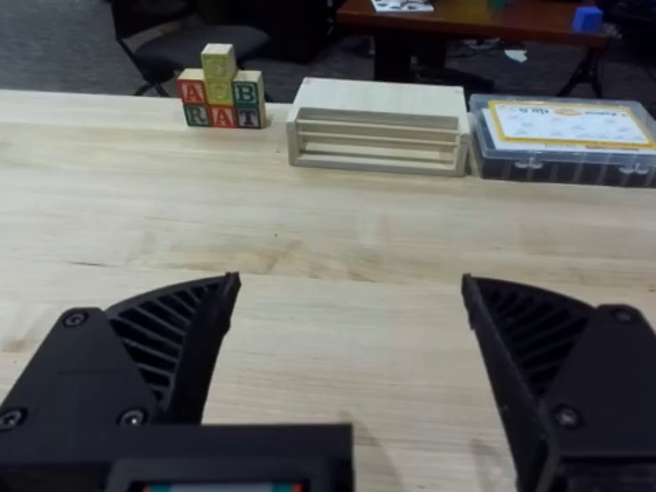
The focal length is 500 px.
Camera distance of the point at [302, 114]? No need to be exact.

That's 53 centimetres.

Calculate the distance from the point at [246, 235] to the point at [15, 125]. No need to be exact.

My estimate is 37 centimetres.

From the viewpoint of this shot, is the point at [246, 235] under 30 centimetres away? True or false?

false

